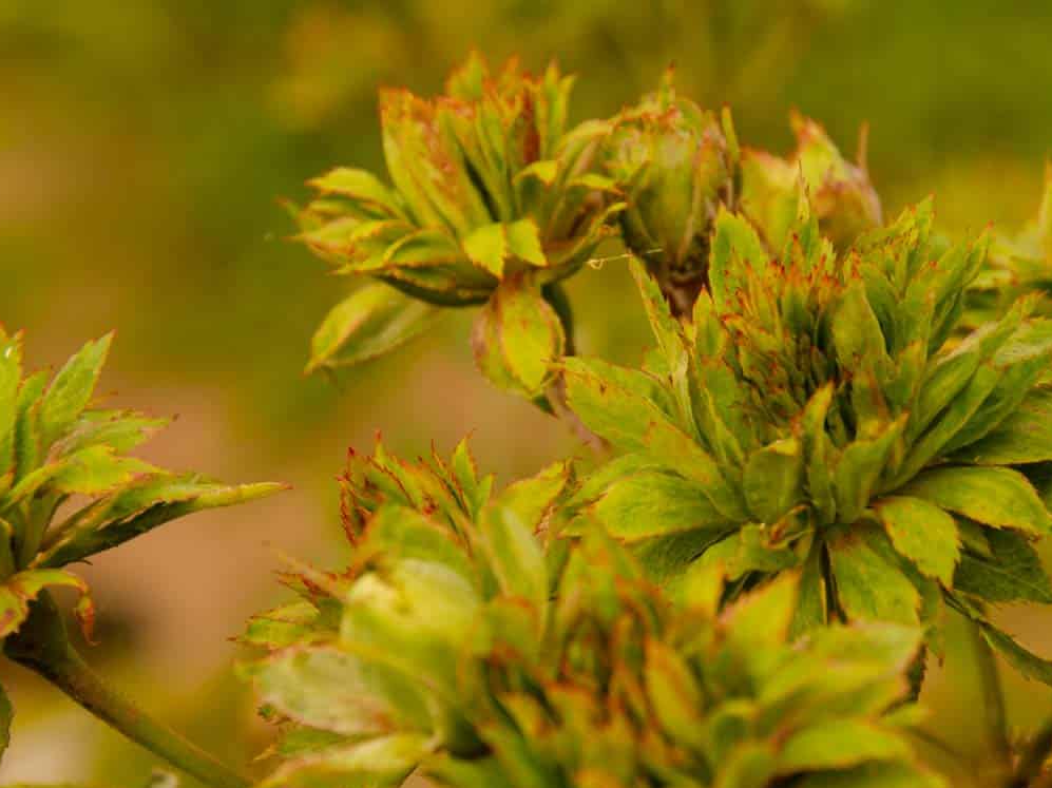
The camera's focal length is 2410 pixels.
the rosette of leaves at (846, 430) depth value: 0.244 metres
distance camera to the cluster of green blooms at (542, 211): 0.274 metres
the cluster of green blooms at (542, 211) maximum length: 0.062 metres
